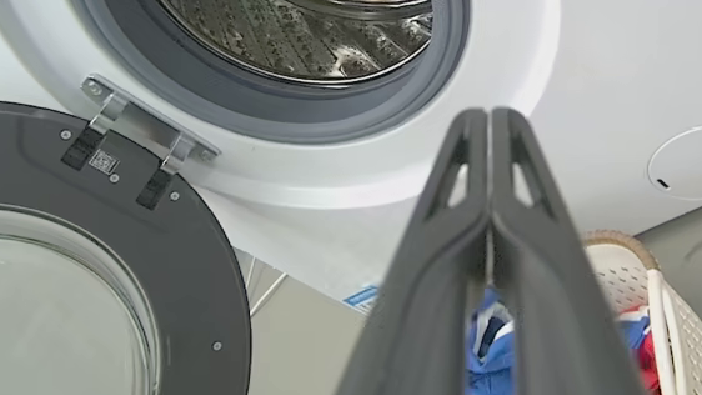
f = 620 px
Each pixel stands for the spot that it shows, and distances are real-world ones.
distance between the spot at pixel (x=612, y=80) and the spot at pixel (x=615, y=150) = 9 centimetres
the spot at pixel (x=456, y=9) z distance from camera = 49 centimetres
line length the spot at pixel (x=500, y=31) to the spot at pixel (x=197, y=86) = 31 centimetres
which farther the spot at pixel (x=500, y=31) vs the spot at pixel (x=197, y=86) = The spot at pixel (x=197, y=86)
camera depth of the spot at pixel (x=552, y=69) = 49 centimetres
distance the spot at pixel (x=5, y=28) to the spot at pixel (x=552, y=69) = 48 centimetres
